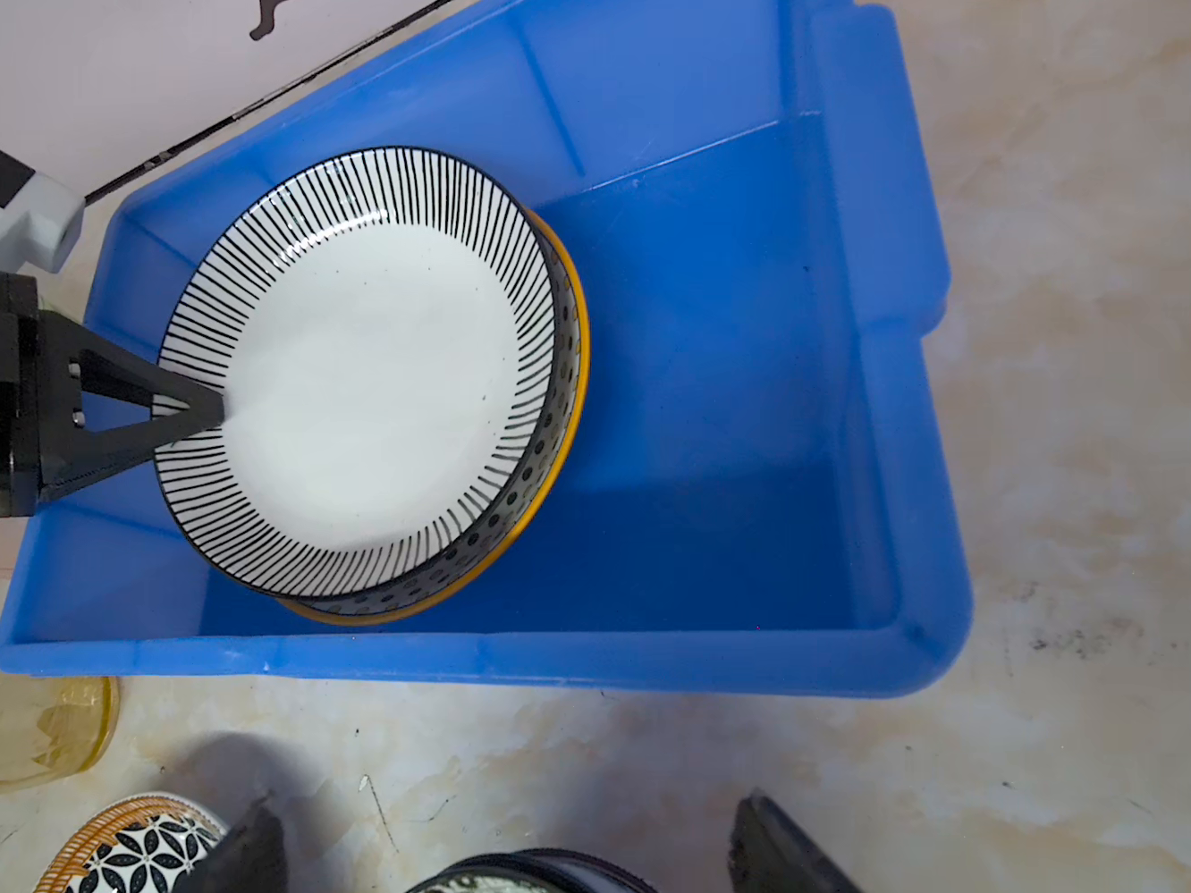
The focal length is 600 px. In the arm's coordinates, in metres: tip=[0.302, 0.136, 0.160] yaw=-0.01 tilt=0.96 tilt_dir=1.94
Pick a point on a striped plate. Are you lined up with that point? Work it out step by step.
Striped plate: at (368, 370)
Going straight down, the gripper lands at: (694, 787)
Offset right in the image ≈ -0.130 m
Offset up in the image ≈ 0.181 m
Image right, in the arm's axes = (cos(yaw), sin(yaw)) = (cos(-0.01), sin(-0.01)) = (1.000, -0.010)
Image up, in the arm's axes = (-sin(yaw), cos(yaw)) = (0.010, 1.000)
Move = offset right × image right + offset up × image up = -0.130 × (1.000, -0.010) + 0.181 × (0.010, 1.000) = (-0.128, 0.182) m
New position = tip + move = (0.302, 0.136) + (-0.128, 0.182) = (0.174, 0.318) m
Length of the move = √((-0.128)² + 0.182²) = 0.223 m
Lined up (within 0.02 m)? 0.223 ≥ 0.02, so no
